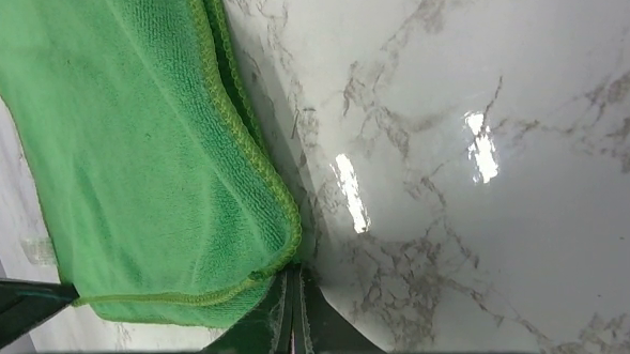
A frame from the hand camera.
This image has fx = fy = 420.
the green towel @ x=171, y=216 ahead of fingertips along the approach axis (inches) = 1.8
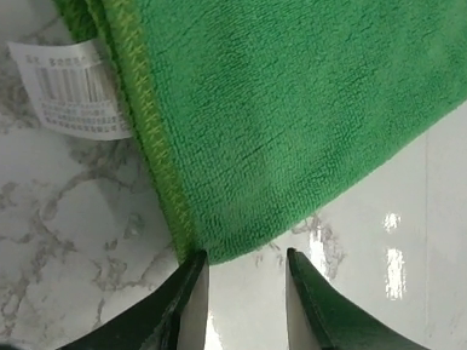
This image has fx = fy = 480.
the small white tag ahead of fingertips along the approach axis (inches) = 0.2
